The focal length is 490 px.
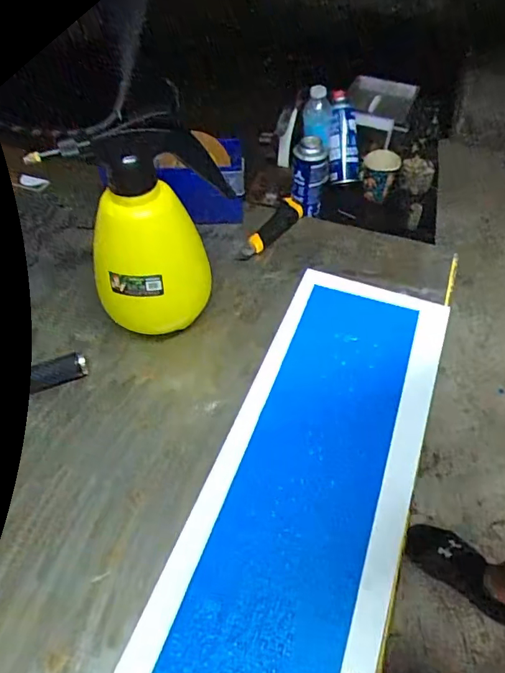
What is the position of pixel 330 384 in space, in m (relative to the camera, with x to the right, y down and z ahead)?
(0.094, 0.058, 0.593)

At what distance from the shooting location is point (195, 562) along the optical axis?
460mm

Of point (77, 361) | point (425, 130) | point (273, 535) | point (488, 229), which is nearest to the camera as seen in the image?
point (273, 535)

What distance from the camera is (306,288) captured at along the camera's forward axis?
0.675 m

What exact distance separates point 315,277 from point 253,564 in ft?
1.253

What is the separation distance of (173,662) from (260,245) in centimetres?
52.6

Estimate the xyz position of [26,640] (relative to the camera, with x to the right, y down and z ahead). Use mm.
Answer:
(-197, 265, 429)

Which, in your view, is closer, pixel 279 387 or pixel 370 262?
pixel 279 387

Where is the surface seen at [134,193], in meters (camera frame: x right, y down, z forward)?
(-0.120, -0.145, 0.499)

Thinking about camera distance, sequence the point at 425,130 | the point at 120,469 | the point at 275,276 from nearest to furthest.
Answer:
the point at 120,469
the point at 275,276
the point at 425,130

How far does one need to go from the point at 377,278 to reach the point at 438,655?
878 mm

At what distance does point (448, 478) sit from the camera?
132.3 centimetres

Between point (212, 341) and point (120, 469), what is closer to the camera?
point (120, 469)

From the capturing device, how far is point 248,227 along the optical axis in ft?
2.567

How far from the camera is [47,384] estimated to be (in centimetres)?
58.6

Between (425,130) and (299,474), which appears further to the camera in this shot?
(425,130)

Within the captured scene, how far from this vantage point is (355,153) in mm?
1112

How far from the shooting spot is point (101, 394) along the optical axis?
59.6 cm

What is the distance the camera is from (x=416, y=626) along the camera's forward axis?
1104 millimetres

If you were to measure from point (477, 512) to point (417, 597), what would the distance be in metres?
0.276

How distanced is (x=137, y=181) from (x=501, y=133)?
1936 millimetres

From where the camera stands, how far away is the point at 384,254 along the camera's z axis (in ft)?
2.431

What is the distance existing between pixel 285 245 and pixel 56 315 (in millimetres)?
348
